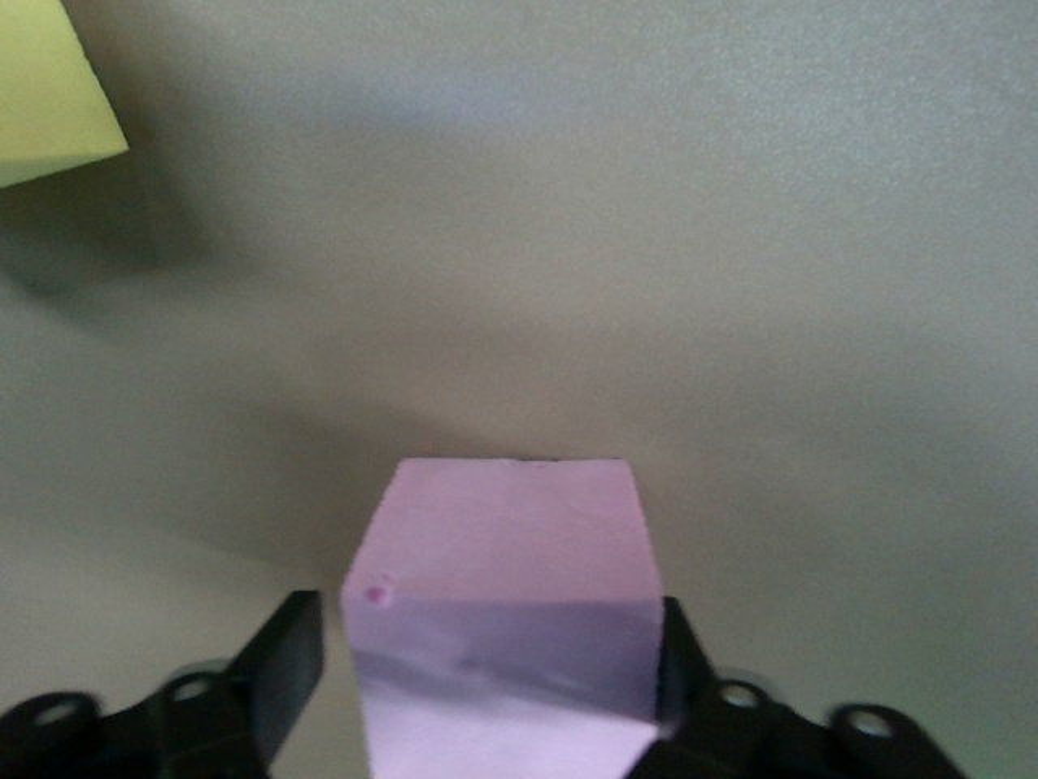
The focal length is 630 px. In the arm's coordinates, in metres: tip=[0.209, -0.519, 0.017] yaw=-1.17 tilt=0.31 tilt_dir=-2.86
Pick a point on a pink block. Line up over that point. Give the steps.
Pink block: at (503, 593)
Going straight down, the gripper lands at: (484, 634)
Error right in the image ≈ 0.009 m
Error up in the image ≈ 0.042 m
Image right, in the arm's axes = (cos(yaw), sin(yaw)) = (cos(-1.17), sin(-1.17)) = (0.390, -0.921)
Image up, in the arm's axes = (-sin(yaw), cos(yaw)) = (0.921, 0.390)
Move = error right × image right + error up × image up = 0.009 × (0.390, -0.921) + 0.042 × (0.921, 0.390) = (0.042, 0.008) m
Target = tip + move = (0.209, -0.519) + (0.042, 0.008) = (0.251, -0.511) m
Length of the move = √(0.042² + 0.008²) = 0.043 m
Already lined up (within 0.02 m)? 0.043 ≥ 0.02, so no
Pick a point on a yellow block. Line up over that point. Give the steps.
Yellow block: at (59, 125)
Going straight down, the gripper lands at: (484, 634)
Error right in the image ≈ -0.081 m
Error up in the image ≈ 0.123 m
Image right, in the arm's axes = (cos(yaw), sin(yaw)) = (cos(-1.17), sin(-1.17)) = (0.390, -0.921)
Image up, in the arm's axes = (-sin(yaw), cos(yaw)) = (0.921, 0.390)
Move = error right × image right + error up × image up = -0.081 × (0.390, -0.921) + 0.123 × (0.921, 0.390) = (0.082, 0.123) m
Target = tip + move = (0.209, -0.519) + (0.082, 0.123) = (0.291, -0.396) m
Length of the move = √(0.082² + 0.123²) = 0.148 m
Already lined up (within 0.02 m)? 0.148 ≥ 0.02, so no
